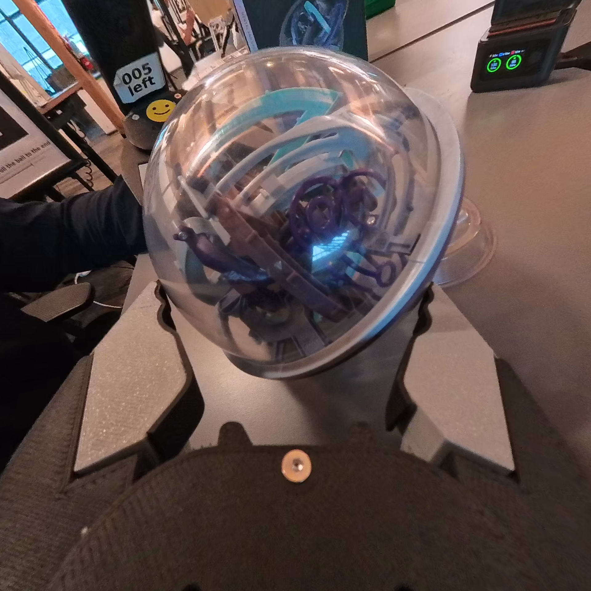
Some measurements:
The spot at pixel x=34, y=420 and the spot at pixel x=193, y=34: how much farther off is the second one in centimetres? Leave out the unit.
272.1

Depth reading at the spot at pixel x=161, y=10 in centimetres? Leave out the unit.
260.0

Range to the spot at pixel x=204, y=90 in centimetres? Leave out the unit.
10.6

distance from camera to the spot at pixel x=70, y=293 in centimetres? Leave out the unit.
49.5

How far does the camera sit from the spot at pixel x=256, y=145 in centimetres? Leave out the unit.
9.4

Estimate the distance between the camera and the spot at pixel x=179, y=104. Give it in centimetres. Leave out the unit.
11.0

